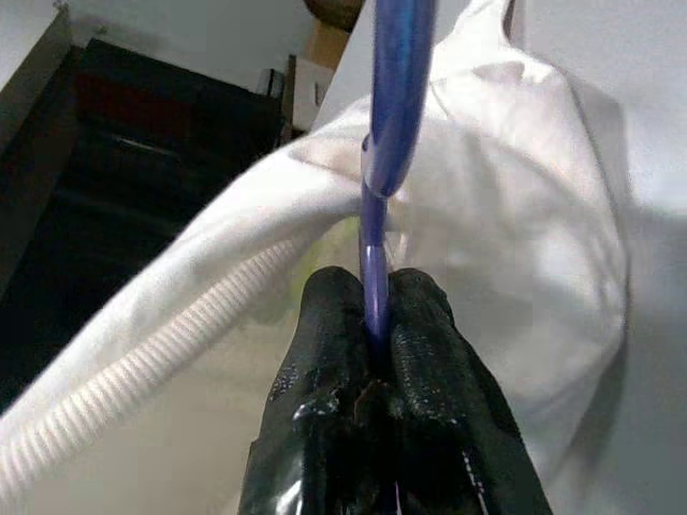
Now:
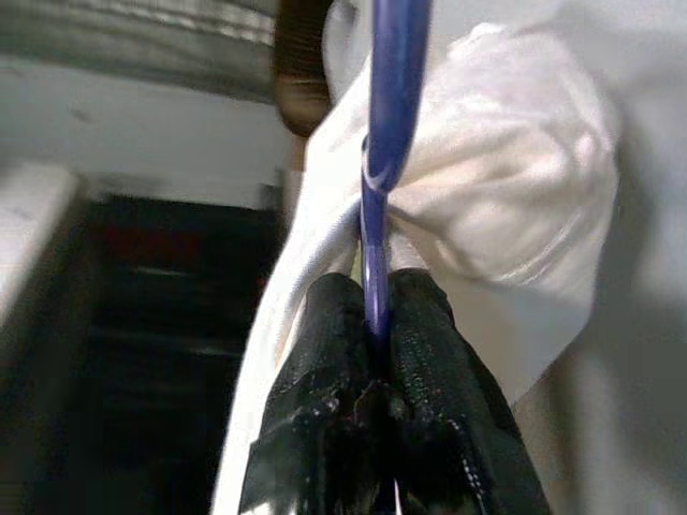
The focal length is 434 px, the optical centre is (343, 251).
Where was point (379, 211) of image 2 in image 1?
on the gripper
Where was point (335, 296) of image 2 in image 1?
on the gripper
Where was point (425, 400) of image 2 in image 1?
on the gripper
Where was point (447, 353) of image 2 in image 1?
on the gripper
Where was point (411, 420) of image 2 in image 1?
on the gripper
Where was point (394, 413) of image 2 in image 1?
on the gripper
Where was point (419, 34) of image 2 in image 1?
on the gripper
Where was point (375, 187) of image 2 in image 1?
on the gripper
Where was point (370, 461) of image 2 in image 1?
on the gripper
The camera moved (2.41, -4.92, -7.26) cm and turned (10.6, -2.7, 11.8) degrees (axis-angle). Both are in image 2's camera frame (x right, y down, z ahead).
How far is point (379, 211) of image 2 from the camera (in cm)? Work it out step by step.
Match in image 1: it moves with the camera, so can't triangulate
Estimated depth ≈ 7.8 cm
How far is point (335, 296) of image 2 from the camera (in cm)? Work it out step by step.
Match in image 1: it moves with the camera, so can't triangulate
Estimated depth ≈ 8.0 cm
